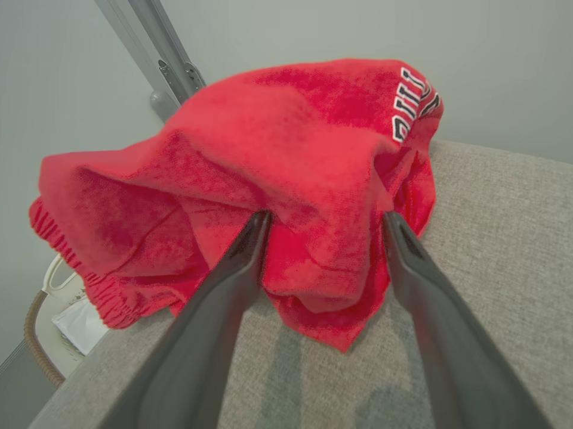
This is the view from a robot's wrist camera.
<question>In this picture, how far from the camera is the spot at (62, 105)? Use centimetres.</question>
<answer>approximately 46.8 centimeters</answer>
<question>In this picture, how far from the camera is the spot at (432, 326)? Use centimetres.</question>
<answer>approximately 6.5 centimeters</answer>
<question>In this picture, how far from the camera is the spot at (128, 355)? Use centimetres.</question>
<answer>approximately 14.8 centimeters</answer>
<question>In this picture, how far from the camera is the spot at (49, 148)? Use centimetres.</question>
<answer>approximately 47.6 centimeters</answer>
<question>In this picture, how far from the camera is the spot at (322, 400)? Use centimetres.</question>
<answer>approximately 10.5 centimeters</answer>
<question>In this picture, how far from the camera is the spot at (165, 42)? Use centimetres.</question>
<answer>approximately 53.8 centimeters</answer>
